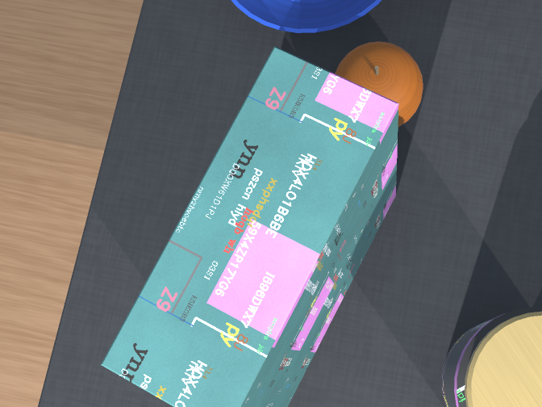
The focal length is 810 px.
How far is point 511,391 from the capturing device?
1.250 feet

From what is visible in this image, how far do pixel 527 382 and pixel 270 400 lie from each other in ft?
0.437

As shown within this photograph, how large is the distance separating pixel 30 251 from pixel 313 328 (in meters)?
0.859

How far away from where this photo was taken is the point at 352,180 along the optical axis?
35.2 centimetres

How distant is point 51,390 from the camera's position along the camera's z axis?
0.564m

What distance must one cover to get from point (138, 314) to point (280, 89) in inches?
4.64

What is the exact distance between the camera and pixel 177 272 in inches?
13.99

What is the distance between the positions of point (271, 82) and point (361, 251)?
0.593 ft

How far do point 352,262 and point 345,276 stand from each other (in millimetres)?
11

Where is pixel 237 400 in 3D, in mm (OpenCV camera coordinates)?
(-14, 83, 341)

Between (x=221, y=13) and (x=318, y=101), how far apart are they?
10.39 inches

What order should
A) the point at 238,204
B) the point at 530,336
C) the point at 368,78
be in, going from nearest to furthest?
1. the point at 238,204
2. the point at 530,336
3. the point at 368,78

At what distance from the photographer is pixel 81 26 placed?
128.7 centimetres

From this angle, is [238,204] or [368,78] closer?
[238,204]

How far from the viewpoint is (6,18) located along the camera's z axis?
130.9cm

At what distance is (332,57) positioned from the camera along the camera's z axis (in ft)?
1.907

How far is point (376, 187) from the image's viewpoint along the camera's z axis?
1.399 feet

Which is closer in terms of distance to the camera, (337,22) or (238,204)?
(238,204)

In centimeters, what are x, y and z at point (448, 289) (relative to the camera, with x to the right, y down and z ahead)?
(11.8, 5.7, 53.8)

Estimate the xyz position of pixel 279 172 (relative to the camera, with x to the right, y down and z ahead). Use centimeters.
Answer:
(0.4, -1.4, 35.7)

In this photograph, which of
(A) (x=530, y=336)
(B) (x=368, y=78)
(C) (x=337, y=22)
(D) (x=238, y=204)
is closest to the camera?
(D) (x=238, y=204)

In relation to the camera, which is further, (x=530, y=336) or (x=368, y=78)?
(x=368, y=78)

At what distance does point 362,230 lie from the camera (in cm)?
46.1
